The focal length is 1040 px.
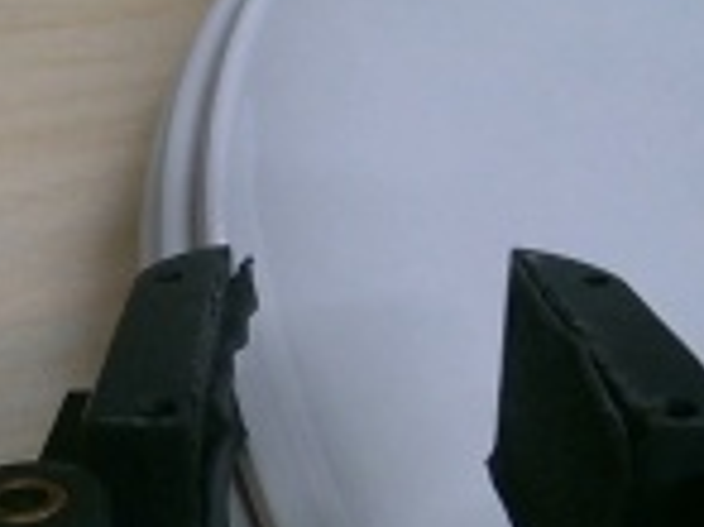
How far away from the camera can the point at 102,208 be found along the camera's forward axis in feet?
0.50

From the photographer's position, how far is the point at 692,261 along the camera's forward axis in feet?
0.65

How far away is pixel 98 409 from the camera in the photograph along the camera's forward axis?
0.07 m

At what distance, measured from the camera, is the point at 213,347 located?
86 millimetres

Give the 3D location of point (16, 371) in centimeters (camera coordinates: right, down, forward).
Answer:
(-4.4, 1.4, 13.4)

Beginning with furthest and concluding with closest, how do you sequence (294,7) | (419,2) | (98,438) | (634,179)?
1. (634,179)
2. (419,2)
3. (294,7)
4. (98,438)

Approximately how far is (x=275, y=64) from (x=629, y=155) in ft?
0.27

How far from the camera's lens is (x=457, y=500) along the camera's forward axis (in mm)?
137

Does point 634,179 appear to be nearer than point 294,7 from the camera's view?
No

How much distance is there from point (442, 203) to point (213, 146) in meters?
0.06

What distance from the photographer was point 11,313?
137 mm

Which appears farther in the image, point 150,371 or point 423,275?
point 423,275

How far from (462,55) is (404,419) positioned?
7.1 cm

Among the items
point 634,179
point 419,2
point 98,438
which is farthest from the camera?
point 634,179

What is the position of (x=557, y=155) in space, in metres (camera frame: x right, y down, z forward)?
(0.036, -0.019, 0.189)

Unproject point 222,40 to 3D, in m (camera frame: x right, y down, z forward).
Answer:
(-0.017, -0.029, 0.136)

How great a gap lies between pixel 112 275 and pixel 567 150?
8.7cm

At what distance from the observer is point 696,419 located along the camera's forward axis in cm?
7.4

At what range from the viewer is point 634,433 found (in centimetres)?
7.4

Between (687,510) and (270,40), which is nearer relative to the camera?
(687,510)

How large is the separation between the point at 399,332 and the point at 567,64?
7.2 centimetres

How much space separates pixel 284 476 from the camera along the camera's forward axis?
0.317 ft

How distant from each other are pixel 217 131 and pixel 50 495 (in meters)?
0.06
